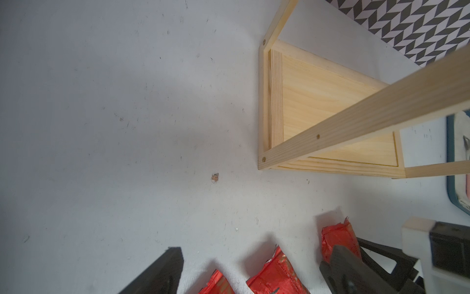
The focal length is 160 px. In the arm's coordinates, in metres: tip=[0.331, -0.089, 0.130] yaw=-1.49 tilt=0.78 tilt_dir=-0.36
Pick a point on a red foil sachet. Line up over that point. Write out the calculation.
Red foil sachet: at (338, 234)
Where the gripper would land: (212, 222)
Gap right in the picture ≈ 0.183 m
Gap up in the picture ≈ -0.022 m
Picture right, in the arm's axes = (cos(yaw), sin(yaw)) = (cos(-1.49), sin(-1.49)) = (0.081, -0.997)
Picture up, in the arm's axes = (-sin(yaw), cos(yaw)) = (0.997, 0.081)
Move = gap right × picture right + gap up × picture up = 0.183 × (0.081, -0.997) + (-0.022) × (0.997, 0.081) = (-0.007, -0.184) m
Goal = tip + move = (0.331, -0.089) + (-0.007, -0.184) = (0.324, -0.273) m
Length of the move = √((-0.007)² + (-0.184)²) = 0.184 m
Already lined up (within 0.02 m)? 0.184 ≥ 0.02, so no
